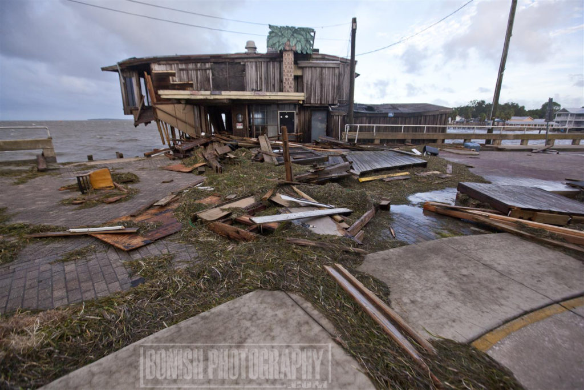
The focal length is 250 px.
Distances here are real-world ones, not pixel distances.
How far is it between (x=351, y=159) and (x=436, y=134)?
1405cm

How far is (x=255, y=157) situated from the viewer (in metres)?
11.2

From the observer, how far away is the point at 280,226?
4113mm

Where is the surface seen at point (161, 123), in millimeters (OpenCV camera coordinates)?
(-9160, -5011, 17422)

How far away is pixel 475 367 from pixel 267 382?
1578 mm

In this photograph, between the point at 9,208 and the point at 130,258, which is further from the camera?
the point at 9,208

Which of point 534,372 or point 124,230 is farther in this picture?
point 124,230

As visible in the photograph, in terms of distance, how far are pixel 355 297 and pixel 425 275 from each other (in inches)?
45.4

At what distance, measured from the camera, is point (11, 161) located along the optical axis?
38.9 feet

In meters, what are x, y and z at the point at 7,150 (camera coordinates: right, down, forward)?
(-12.25, -1.91, 10.66)

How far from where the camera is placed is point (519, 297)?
266 cm

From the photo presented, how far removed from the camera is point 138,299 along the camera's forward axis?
2693mm

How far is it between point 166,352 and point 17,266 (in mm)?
3063

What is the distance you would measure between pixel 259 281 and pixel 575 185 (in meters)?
9.66

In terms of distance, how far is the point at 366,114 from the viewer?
859 inches

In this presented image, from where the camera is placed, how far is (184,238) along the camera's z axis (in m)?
4.24

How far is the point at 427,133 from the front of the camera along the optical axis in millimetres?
20438

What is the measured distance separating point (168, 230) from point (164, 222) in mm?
502

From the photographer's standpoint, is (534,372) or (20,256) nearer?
(534,372)

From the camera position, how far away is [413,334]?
2.11m

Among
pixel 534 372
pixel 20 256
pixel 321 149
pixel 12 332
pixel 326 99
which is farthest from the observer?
pixel 326 99

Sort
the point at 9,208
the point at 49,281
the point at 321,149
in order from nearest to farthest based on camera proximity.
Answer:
the point at 49,281
the point at 9,208
the point at 321,149

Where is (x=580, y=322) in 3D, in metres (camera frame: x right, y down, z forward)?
(2.72, 1.20, 2.33)
